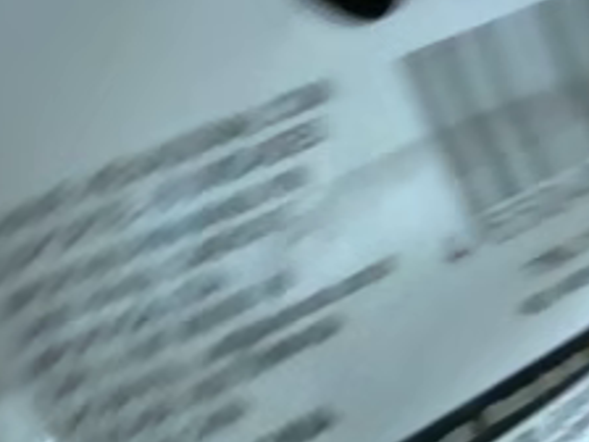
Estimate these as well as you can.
Are the camera and the spot at pixel (337, 106) separated by more than 2.9 centimetres? Reply YES or NO. Answer: YES
Estimate depth: the spot at pixel (201, 301). Answer: 7 centimetres
Please report the distance between the lens and the spot at pixel (495, 351). Answer: 8 centimetres
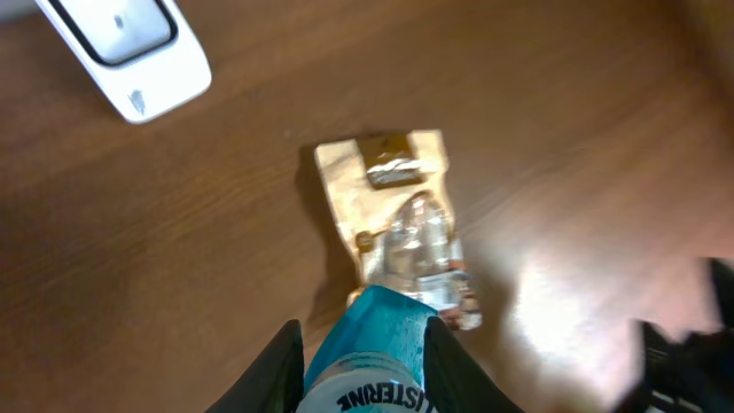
Are the camera and the spot at pixel (26, 115) separated by more than 20 centimetres? Reply YES or NO. Answer: YES
Estimate depth: the spot at pixel (690, 18). Answer: 65 centimetres
Please report the distance between the lens and the spot at pixel (29, 392). Answer: 31 centimetres
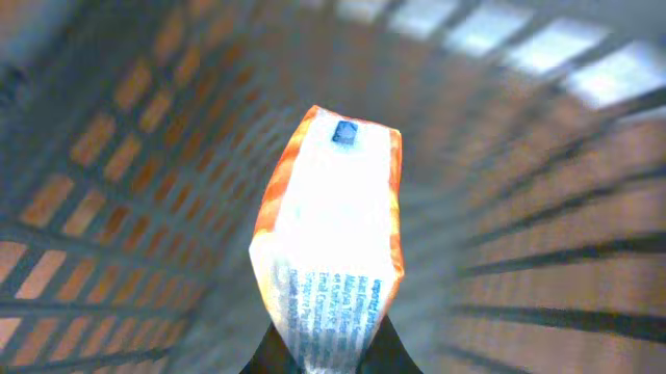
Are the camera and the spot at pixel (454, 345) separated by more than 50 centimetres? Reply YES or NO. Answer: NO
Estimate depth: the spot at pixel (36, 291). Answer: 19 centimetres
Please report the distance between the lens and the spot at pixel (466, 294). Answer: 30 centimetres
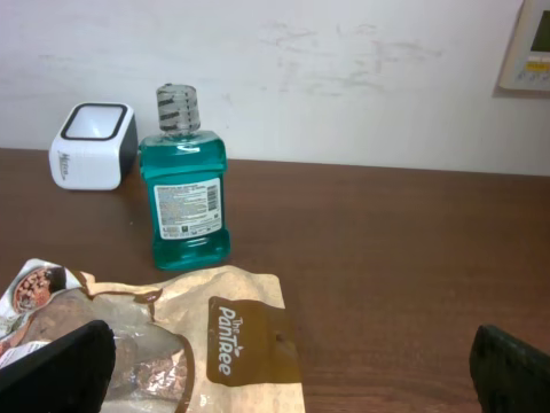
Are the camera and the spot at pixel (369, 80) separated by more than 100 centimetres? Reply YES or NO. Answer: NO
Estimate depth: the spot at pixel (421, 31). Answer: 53 centimetres
Please report the distance between the lens and the spot at pixel (233, 37). Answer: 55 centimetres
